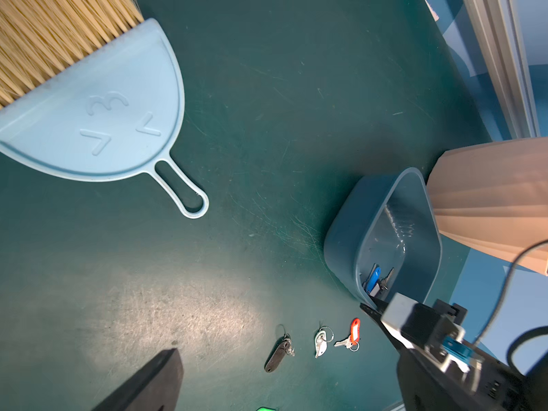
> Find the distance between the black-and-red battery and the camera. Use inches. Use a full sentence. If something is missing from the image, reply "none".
none
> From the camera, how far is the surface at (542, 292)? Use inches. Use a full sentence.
The scene depth at the surface at (542, 292) is 20.4 inches.
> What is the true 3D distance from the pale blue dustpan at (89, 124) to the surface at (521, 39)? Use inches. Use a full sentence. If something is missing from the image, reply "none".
The segment joining the pale blue dustpan at (89, 124) and the surface at (521, 39) has a length of 19.0 inches.
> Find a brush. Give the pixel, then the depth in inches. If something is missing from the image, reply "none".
(18, 46), 5.7 inches
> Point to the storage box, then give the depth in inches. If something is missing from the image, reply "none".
(342, 231), 10.8 inches
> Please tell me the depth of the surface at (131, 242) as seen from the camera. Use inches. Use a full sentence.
From the lens, the surface at (131, 242) is about 7.7 inches away.
